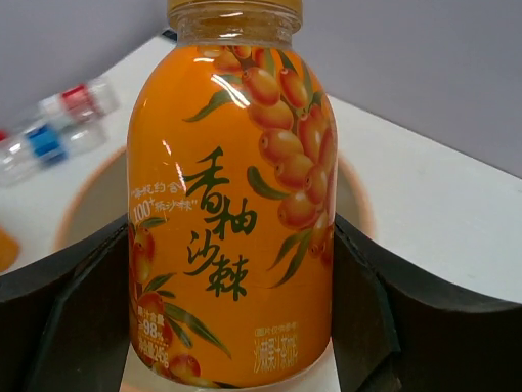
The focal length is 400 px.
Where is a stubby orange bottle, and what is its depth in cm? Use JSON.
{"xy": [231, 187], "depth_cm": 9.7}
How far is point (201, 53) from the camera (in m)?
0.10
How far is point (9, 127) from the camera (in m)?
0.75
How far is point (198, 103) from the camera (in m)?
0.10
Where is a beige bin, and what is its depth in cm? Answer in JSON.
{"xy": [78, 203], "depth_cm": 33.2}
